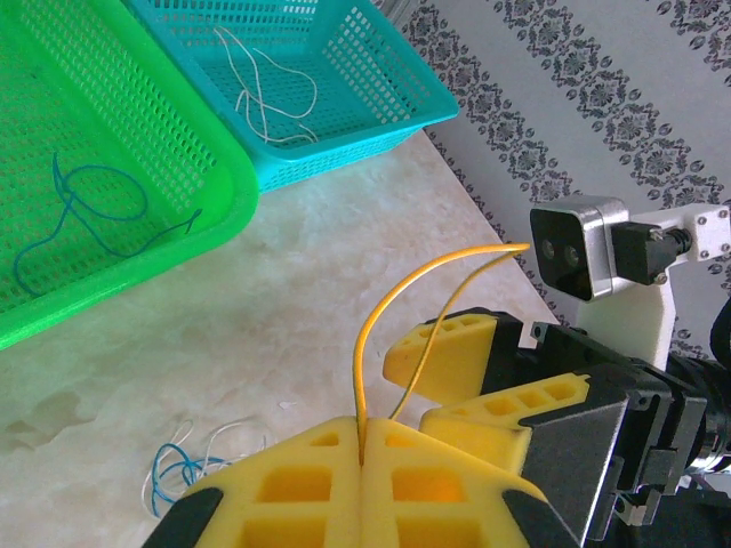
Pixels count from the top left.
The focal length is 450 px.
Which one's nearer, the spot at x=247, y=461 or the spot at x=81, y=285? the spot at x=247, y=461
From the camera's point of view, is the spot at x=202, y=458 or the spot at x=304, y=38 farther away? the spot at x=304, y=38
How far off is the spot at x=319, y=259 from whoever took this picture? about 46.5 centimeters
